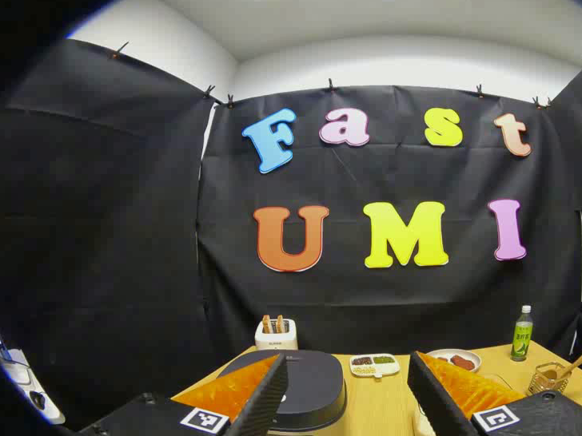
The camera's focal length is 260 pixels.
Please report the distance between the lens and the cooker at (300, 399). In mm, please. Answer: The cooker at (300, 399) sits about 274 mm away.
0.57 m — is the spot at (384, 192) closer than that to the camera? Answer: no
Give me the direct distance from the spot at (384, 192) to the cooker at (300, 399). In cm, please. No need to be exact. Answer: I'd say 93 cm.
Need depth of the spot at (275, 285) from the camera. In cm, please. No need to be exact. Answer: Around 103 cm.
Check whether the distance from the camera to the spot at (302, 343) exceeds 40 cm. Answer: yes
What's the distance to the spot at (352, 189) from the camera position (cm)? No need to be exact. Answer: It's 105 cm away.
